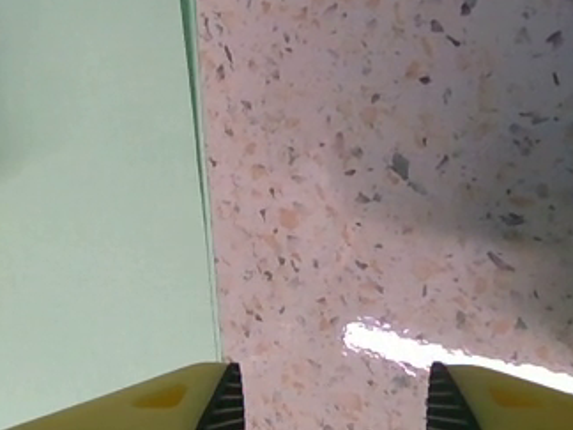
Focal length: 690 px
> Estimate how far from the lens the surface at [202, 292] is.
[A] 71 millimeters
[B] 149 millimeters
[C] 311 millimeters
B
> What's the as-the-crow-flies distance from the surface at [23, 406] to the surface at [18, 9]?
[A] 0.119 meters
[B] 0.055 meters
A
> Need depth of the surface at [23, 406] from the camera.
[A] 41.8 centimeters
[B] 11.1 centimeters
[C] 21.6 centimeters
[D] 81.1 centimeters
C
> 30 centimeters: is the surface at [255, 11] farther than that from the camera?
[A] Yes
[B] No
B
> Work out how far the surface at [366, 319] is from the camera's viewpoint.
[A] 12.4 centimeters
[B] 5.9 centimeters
A
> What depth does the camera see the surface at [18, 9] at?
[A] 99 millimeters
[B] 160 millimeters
B
